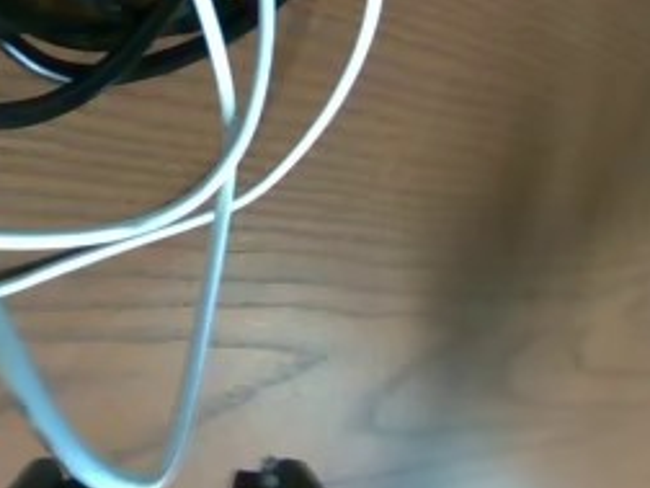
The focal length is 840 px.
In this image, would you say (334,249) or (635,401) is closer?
(334,249)

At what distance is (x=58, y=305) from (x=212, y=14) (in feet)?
0.26

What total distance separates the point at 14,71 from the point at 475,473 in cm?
36.9

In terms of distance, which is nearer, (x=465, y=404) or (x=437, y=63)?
(x=437, y=63)

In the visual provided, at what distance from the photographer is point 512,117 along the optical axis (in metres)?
0.29

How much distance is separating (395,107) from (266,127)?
0.05 m

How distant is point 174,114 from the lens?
0.18m

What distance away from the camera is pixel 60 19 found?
135 mm

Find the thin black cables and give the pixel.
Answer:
[60,3]

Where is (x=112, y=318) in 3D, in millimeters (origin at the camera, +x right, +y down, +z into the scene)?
(-53, 18, 202)

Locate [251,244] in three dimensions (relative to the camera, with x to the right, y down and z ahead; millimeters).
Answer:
(-20, 0, 226)

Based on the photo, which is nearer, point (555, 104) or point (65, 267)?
point (65, 267)

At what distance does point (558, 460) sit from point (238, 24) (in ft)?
1.49

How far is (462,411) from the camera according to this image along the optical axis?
397mm

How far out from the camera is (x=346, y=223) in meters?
0.25

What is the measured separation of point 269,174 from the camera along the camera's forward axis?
7.91 inches

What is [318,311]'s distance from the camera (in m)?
0.27

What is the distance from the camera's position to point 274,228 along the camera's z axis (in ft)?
0.76
